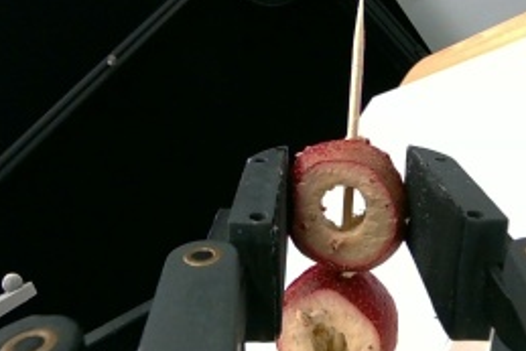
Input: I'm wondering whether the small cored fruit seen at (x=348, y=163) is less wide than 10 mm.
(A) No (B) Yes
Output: A
